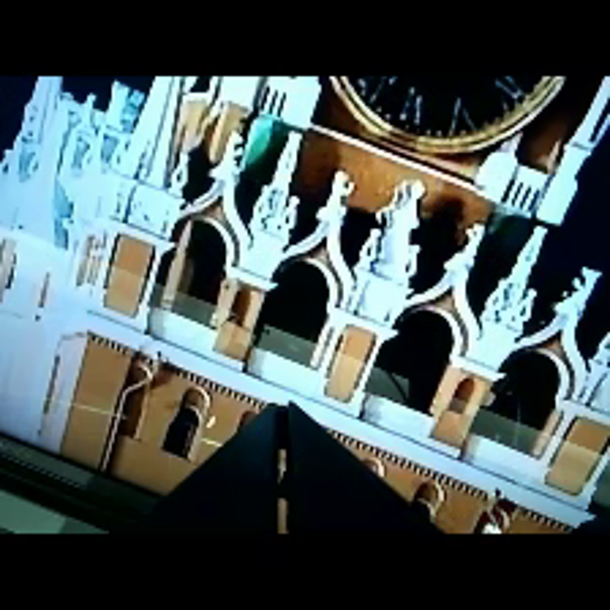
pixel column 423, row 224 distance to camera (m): 0.294
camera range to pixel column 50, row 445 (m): 0.369
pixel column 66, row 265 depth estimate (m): 0.331
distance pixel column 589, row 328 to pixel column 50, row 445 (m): 0.297
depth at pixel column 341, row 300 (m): 0.312
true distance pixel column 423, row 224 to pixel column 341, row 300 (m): 0.053
